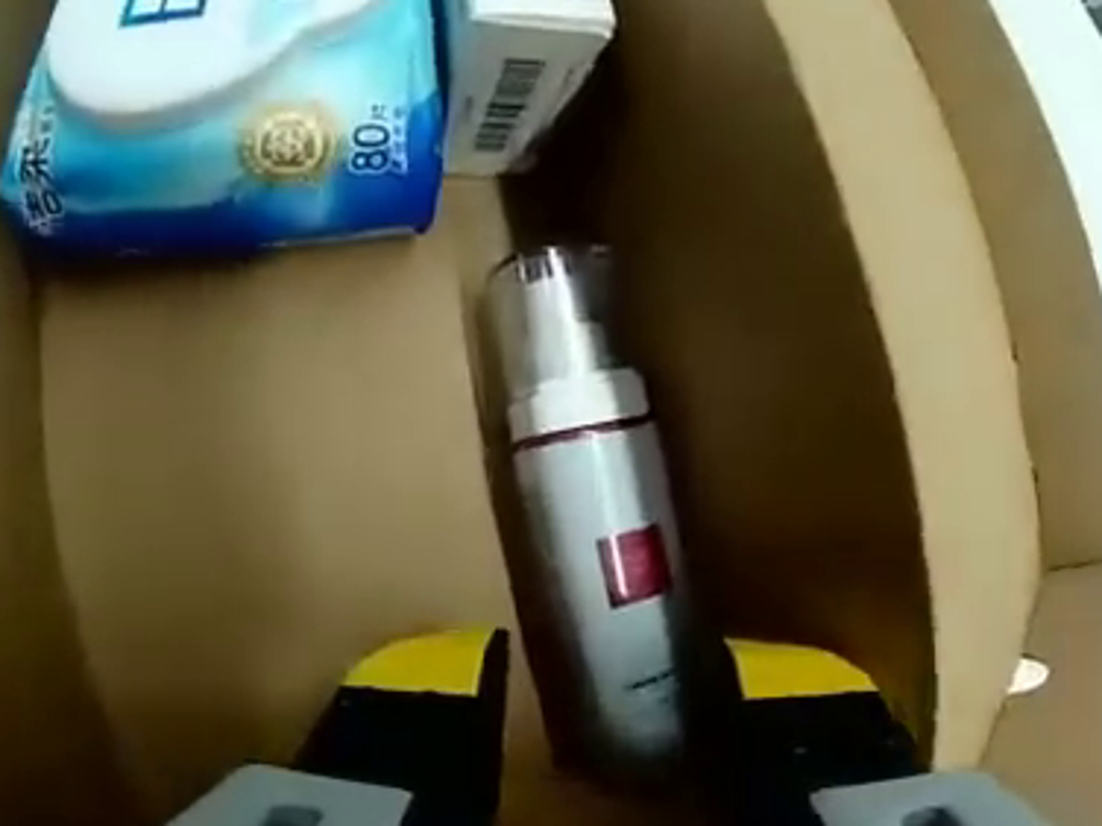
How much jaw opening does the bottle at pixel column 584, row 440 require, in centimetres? That'd be about 3.1 cm.
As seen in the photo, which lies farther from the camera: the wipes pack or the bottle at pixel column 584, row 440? The bottle, it's more distant.
